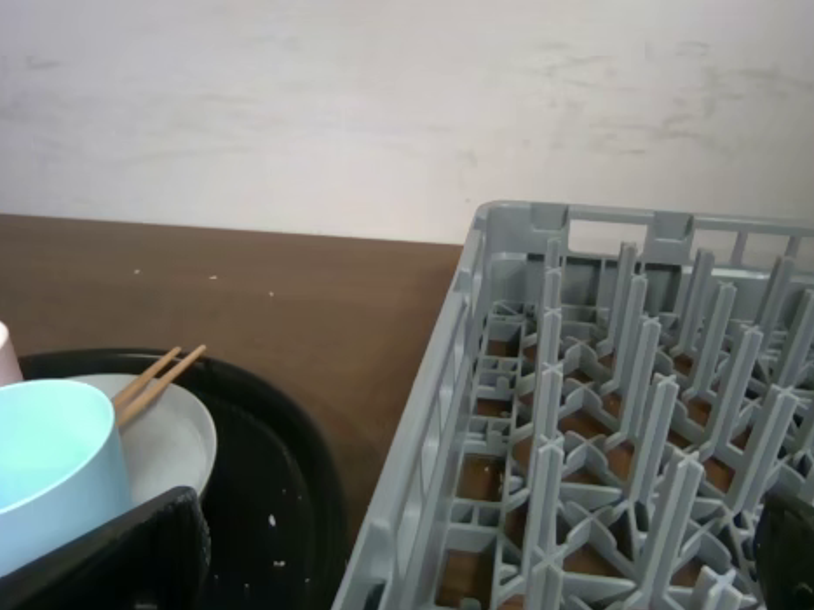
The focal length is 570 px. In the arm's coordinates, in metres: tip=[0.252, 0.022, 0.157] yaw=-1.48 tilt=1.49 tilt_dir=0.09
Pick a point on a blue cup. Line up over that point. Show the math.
Blue cup: at (21, 459)
Spot straight below the gripper: below the picture
Error right in the picture ≈ -0.200 m
Error up in the picture ≈ 0.118 m
Picture right, in the arm's axes = (cos(yaw), sin(yaw)) = (cos(-1.48), sin(-1.48)) = (0.091, -0.996)
Picture up, in the arm's axes = (-sin(yaw), cos(yaw)) = (0.996, 0.091)
Move = error right × picture right + error up × picture up = -0.200 × (0.091, -0.996) + 0.118 × (0.996, 0.091) = (0.099, 0.210) m
New position = tip + move = (0.252, 0.022) + (0.099, 0.210) = (0.351, 0.232) m
Distance to move = √(0.099² + 0.210²) = 0.232 m
Lined up to begin with (within 0.02 m)? 0.232 ≥ 0.02, so no
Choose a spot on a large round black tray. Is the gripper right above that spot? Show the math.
Large round black tray: at (278, 563)
Spot straight below the gripper: below the picture
Error right in the picture ≈ -0.093 m
Error up in the picture ≈ 0.113 m
Picture right, in the arm's axes = (cos(yaw), sin(yaw)) = (cos(-1.48), sin(-1.48)) = (0.091, -0.996)
Picture up, in the arm's axes = (-sin(yaw), cos(yaw)) = (0.996, 0.091)
Move = error right × picture right + error up × picture up = -0.093 × (0.091, -0.996) + 0.113 × (0.996, 0.091) = (0.104, 0.103) m
New position = tip + move = (0.252, 0.022) + (0.104, 0.103) = (0.356, 0.125) m
Distance to move = √(0.104² + 0.103²) = 0.146 m
Lined up (within 0.02 m)? 0.146 ≥ 0.02, so no
